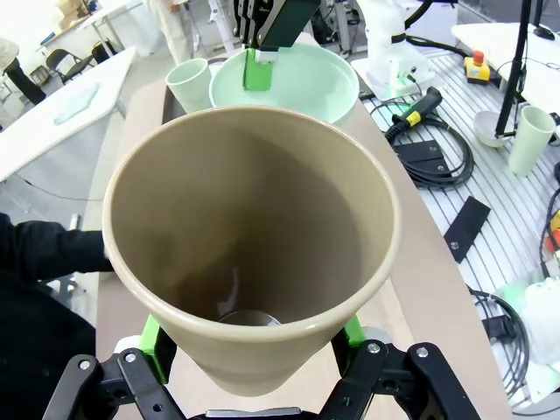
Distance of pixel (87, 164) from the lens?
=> 89.2 in
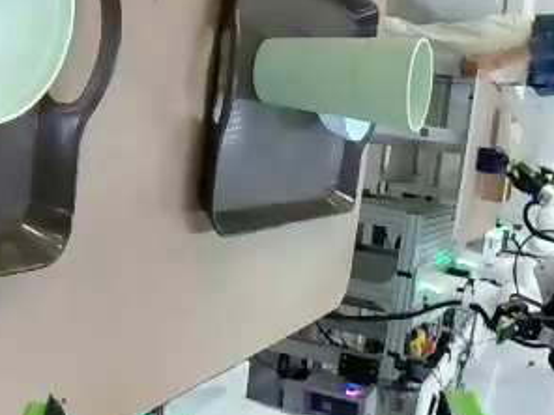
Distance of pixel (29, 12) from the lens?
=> 12.9 in
